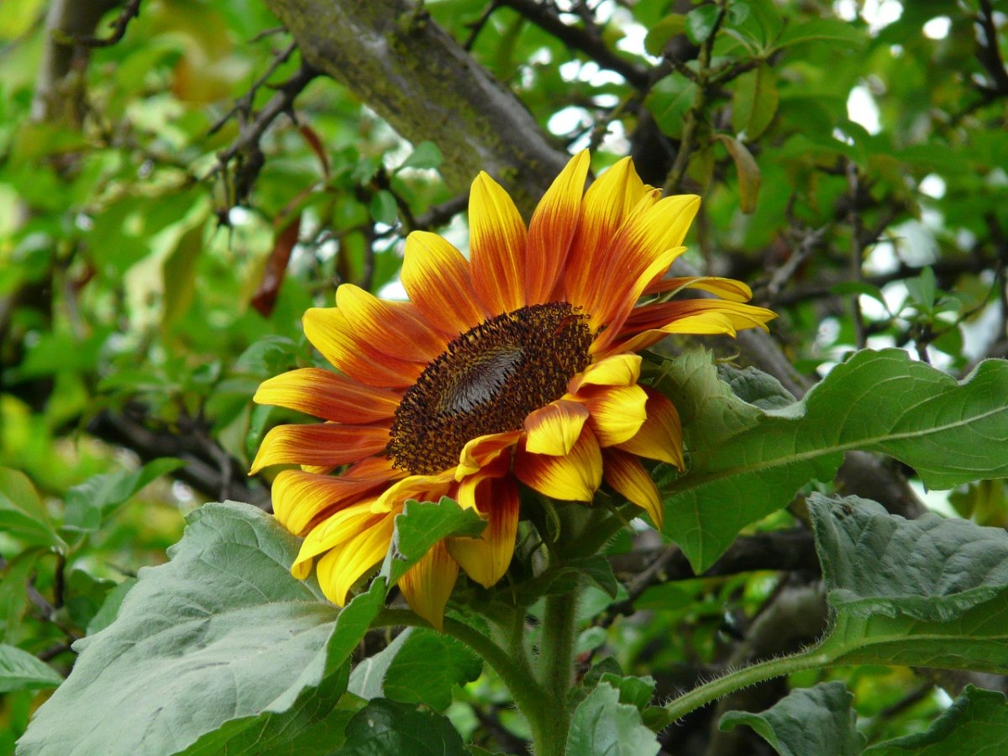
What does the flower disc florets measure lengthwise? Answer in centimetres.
Best guess, 6.1 cm.
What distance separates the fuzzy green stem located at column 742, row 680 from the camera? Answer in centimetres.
It's about 38.7 cm away.
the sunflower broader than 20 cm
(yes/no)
No
